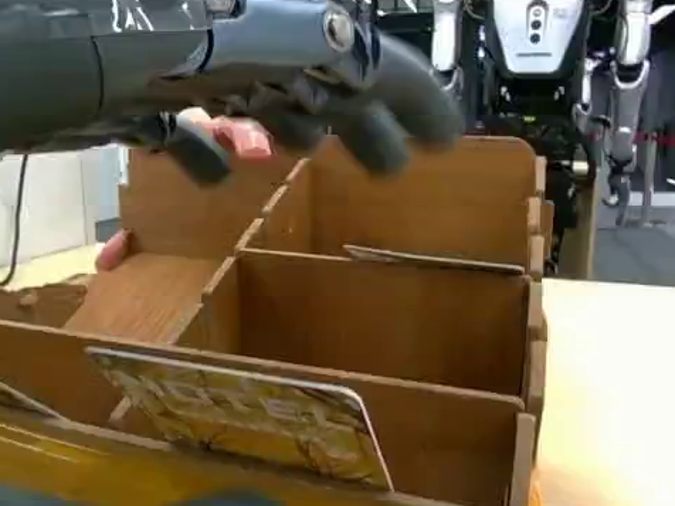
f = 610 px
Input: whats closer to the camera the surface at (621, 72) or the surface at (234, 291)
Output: surface at (234, 291)
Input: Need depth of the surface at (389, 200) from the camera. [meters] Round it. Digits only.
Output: 0.3
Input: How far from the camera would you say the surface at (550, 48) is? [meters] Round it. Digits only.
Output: 1.8
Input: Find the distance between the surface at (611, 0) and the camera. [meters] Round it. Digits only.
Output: 1.8
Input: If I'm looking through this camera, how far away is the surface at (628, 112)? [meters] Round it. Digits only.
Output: 1.9
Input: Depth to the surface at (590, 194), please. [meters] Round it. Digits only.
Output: 2.1
